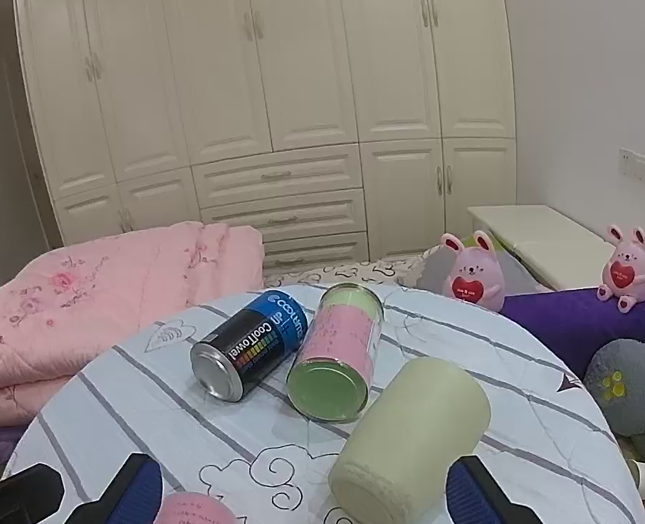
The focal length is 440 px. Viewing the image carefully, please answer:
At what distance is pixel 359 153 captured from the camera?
79.08 inches

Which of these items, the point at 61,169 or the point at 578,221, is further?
the point at 61,169

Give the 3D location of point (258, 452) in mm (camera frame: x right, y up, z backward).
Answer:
(-49, -146, -315)

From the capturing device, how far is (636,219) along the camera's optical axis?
1.138m

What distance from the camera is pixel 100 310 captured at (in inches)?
39.13

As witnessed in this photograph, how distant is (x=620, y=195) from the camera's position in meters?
1.210

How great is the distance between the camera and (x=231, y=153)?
1.982m

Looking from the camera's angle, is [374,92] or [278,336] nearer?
[278,336]

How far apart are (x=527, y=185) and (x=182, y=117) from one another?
162.7 cm

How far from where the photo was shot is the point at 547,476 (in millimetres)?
254

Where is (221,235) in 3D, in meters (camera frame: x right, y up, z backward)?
(-0.366, 0.104, -1.587)

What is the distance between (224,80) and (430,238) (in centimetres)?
124.2

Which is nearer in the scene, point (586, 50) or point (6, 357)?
point (6, 357)

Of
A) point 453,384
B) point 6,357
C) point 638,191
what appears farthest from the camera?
point 638,191

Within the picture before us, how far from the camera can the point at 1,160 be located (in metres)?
2.663

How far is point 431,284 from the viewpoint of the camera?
52.34 inches

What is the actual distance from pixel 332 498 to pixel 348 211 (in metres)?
1.891

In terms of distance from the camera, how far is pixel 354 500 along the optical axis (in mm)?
233

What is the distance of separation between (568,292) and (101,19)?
2136mm

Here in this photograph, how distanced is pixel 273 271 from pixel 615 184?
1539 millimetres

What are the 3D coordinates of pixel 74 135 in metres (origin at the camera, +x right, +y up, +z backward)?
(-1.201, 0.684, -1.880)

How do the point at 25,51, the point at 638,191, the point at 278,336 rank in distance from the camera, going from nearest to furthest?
1. the point at 278,336
2. the point at 638,191
3. the point at 25,51
